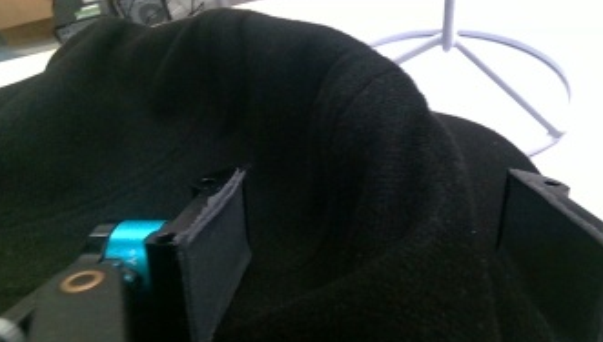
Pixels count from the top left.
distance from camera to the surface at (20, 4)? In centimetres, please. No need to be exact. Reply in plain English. The surface at (20, 4) sits about 213 centimetres away.
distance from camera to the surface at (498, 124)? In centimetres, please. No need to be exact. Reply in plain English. The surface at (498, 124) sits about 19 centimetres away.
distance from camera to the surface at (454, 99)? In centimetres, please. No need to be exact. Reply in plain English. The surface at (454, 99) sits about 21 centimetres away.
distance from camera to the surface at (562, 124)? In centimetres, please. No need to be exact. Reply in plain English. The surface at (562, 124) sits about 18 centimetres away.
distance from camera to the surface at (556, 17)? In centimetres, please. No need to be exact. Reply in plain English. The surface at (556, 17) sits about 27 centimetres away.
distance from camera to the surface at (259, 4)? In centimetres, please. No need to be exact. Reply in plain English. The surface at (259, 4) sits about 36 centimetres away.
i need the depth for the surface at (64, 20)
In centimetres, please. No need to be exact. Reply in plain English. It's about 129 centimetres away.
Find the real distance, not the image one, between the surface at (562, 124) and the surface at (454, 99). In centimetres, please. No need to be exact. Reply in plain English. My estimate is 6 centimetres.
